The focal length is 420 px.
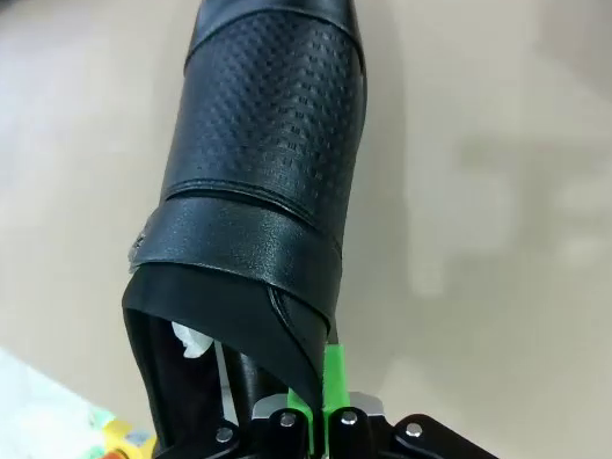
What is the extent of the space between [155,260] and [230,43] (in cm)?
7.7

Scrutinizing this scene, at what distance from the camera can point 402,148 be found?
0.222m

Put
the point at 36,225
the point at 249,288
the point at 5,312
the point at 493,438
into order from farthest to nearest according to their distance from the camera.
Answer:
the point at 5,312, the point at 36,225, the point at 493,438, the point at 249,288

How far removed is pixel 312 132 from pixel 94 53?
26.8cm

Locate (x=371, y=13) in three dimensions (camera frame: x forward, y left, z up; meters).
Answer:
(0.218, -0.037, 0.125)

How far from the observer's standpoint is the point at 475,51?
20.1cm

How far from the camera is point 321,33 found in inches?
5.31

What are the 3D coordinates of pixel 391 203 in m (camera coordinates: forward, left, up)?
(0.228, -0.047, 0.015)

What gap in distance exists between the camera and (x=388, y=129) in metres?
0.224

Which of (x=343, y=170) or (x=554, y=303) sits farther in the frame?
(x=554, y=303)

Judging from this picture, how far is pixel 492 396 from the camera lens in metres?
0.218

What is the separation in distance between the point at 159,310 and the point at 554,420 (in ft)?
0.763

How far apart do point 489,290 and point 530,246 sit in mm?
33

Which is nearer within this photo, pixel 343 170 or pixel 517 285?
pixel 343 170

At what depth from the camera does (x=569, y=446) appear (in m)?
0.202

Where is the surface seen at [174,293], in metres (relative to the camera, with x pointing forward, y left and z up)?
(0.107, 0.035, -0.017)

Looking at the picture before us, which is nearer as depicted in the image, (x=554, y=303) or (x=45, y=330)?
(x=554, y=303)

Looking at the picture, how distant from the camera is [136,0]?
0.275 meters

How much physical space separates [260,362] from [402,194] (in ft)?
0.478

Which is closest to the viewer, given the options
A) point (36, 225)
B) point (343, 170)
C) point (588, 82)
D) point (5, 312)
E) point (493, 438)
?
point (343, 170)

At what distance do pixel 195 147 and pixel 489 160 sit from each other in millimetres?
154

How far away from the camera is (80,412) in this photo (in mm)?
527

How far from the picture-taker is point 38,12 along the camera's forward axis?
32.0cm
